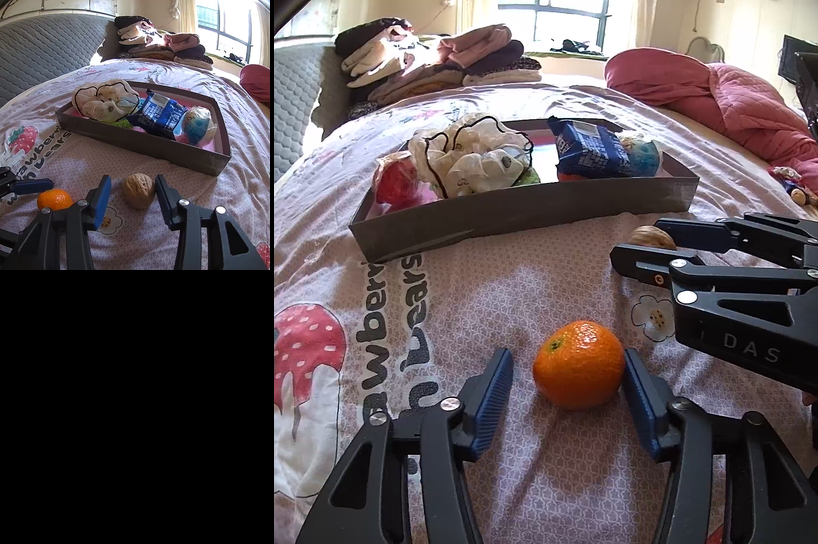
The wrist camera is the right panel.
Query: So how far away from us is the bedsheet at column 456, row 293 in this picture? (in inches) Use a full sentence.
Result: Along the camera's viewing axis, the bedsheet at column 456, row 293 is 5.4 in out.
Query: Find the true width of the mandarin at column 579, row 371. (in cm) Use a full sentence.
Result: The mandarin at column 579, row 371 is approximately 3.9 cm in width.
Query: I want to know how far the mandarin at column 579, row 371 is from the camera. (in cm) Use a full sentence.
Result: The camera sees the mandarin at column 579, row 371 at a depth of 9.6 cm.
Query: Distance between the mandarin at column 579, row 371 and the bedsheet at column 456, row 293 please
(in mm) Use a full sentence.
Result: Measured point to point, the mandarin at column 579, row 371 and the bedsheet at column 456, row 293 are 85 mm apart.
